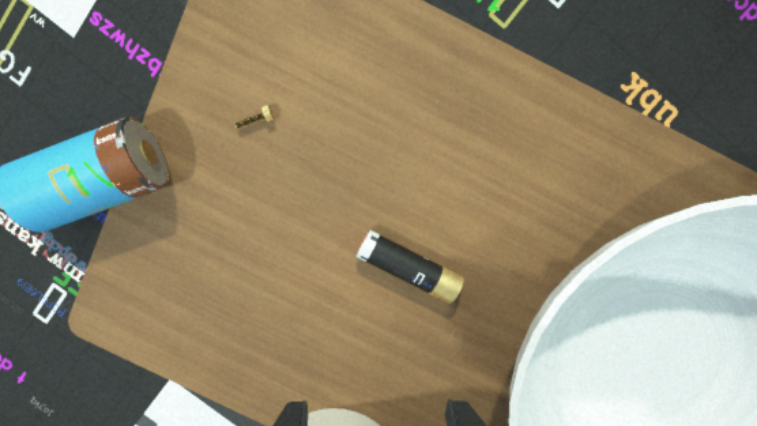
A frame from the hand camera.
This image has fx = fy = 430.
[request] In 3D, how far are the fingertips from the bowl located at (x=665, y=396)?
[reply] The gap between the jaw tips and the bowl located at (x=665, y=396) is about 17.5 centimeters.
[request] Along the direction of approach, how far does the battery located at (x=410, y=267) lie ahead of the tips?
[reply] The along-axis distance from the fingertips to the battery located at (x=410, y=267) works out to 8.1 centimeters.
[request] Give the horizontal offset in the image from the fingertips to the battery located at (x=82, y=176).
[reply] Compared with the fingertips, the battery located at (x=82, y=176) sits off to the side by 11.7 centimeters left.
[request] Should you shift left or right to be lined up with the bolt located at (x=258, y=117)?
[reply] Aligning the TCP with the bolt located at (x=258, y=117) requires a shift to the left.
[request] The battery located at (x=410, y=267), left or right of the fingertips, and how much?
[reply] To be in line with the battery located at (x=410, y=267), the fingertips should slide 2.1 centimeters right.
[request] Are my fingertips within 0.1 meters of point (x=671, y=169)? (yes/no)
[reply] No.
